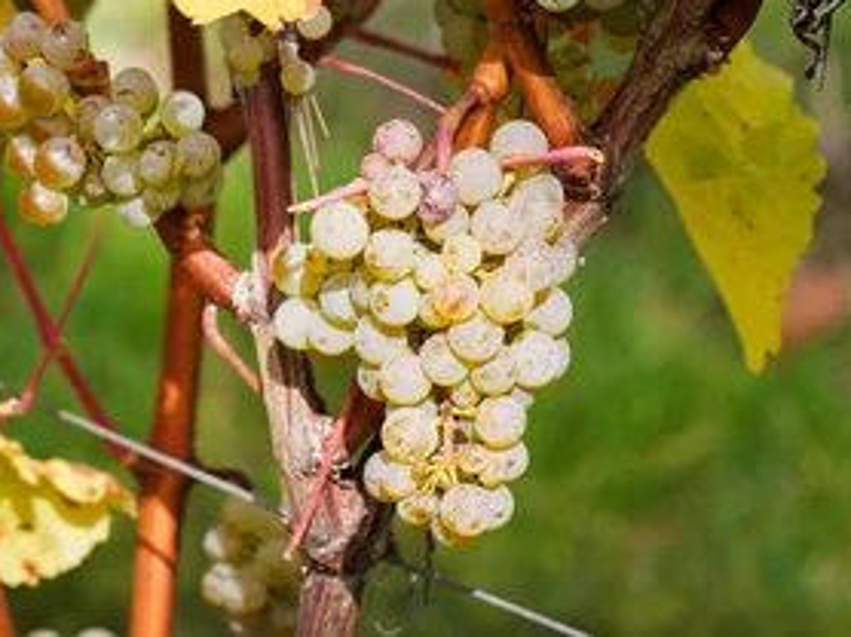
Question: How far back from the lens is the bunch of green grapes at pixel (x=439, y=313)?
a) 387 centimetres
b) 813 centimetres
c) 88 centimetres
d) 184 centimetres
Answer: c

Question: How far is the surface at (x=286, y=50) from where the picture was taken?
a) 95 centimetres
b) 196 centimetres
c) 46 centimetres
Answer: a

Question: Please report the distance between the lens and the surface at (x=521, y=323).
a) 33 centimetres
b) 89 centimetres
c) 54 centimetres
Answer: b

